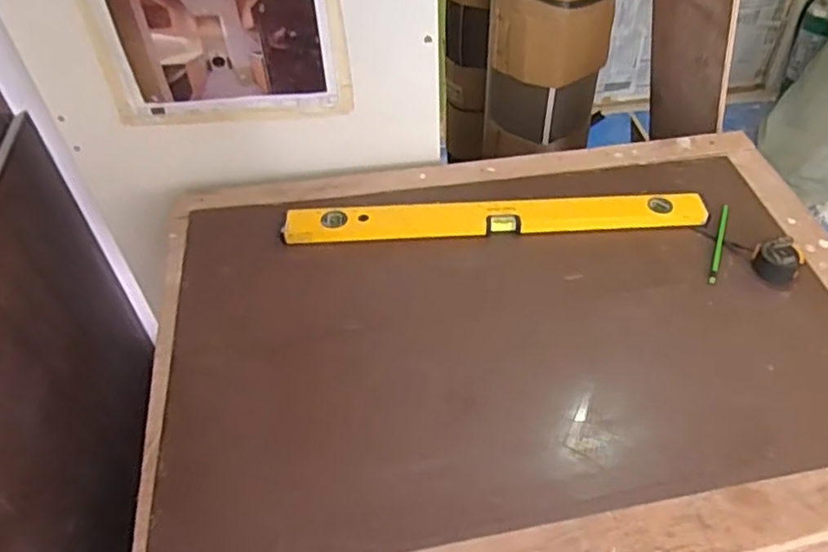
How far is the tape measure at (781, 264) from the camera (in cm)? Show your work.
Edge pixels: (751, 261), (804, 261)
Physical size ≈ 7.2 cm
Size in pixels = 804 − 751 = 53 px
Focal length ≈ 660 px
Depth = focal length × physical size / size in pixels = 660 × 7.2 / 53 = 89.7 cm
